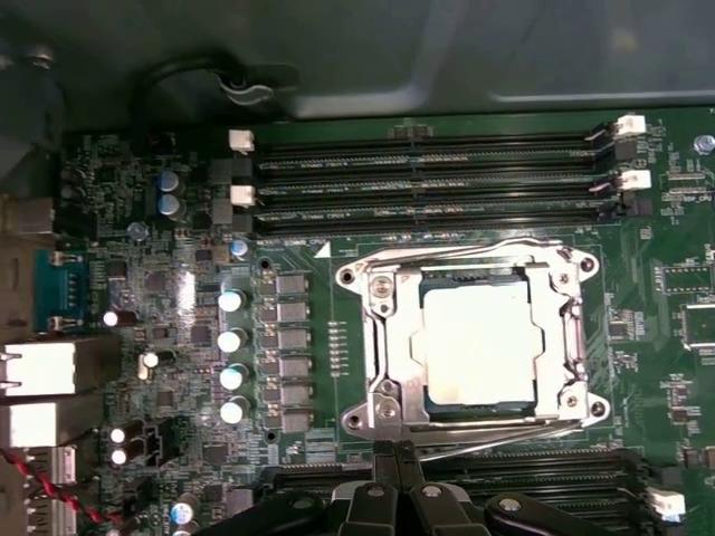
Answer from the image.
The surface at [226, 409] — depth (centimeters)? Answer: Approximately 16.2 cm
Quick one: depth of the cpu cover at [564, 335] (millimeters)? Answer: Approximately 166 mm
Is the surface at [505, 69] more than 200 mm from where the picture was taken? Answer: No
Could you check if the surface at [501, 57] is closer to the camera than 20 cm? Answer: Yes
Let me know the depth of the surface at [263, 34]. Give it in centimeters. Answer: Approximately 12.8 cm
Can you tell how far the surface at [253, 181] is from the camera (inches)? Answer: Approximately 6.2 in
